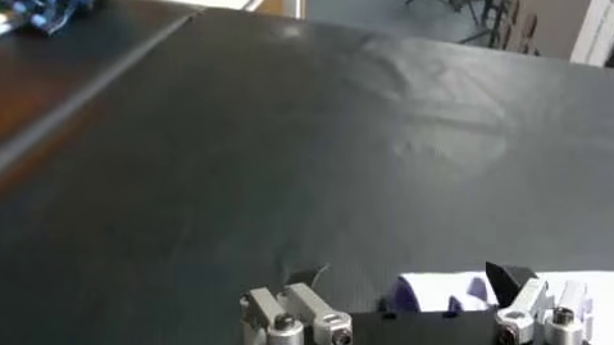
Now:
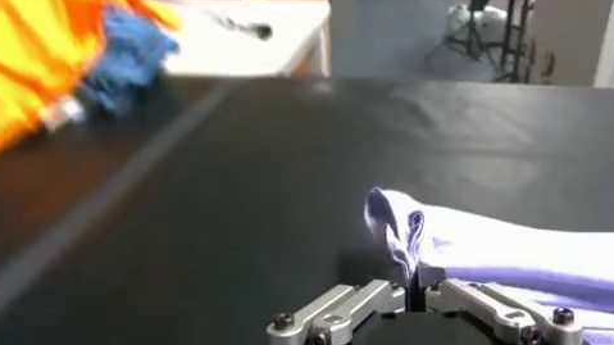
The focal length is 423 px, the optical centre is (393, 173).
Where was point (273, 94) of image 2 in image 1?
[235, 33]
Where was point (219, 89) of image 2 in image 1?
[175, 21]
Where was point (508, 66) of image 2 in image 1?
[489, 21]
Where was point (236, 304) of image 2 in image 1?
[174, 275]
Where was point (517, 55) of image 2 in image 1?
[499, 12]
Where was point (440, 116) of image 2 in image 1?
[414, 77]
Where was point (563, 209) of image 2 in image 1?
[529, 193]
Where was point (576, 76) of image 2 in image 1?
[556, 44]
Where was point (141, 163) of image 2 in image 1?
[77, 101]
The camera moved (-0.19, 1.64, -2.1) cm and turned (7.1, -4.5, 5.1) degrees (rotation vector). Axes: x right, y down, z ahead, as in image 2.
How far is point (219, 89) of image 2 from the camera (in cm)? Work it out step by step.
Same point in image 1: (175, 21)
Lens distortion: small
With the camera's turn undone = (175, 21) rotated by (-7.1, 4.5, -5.1) degrees = (212, 99)
Parallax in y = 99 - 89 = 10 px
Pixels from centre = 99 - 173 = -74 px
Depth = (focal length × move down - pixels from centre × move ahead) / parallax = (423 × 1.64 - (-74) × (-2.1)) / 10 = (693.72 - 155.4) / 10 = 538.32 / 10 = 53.8 cm
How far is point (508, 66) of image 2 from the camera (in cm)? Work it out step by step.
Same point in image 1: (489, 21)
Lens distortion: small
With the camera's turn undone = (489, 21) rotated by (-7.1, 4.5, -5.1) degrees = (509, 66)
Parallax in x = 509 - 508 = 1 px, too small to triangulate
Estimated depth ≈ 319.3 cm
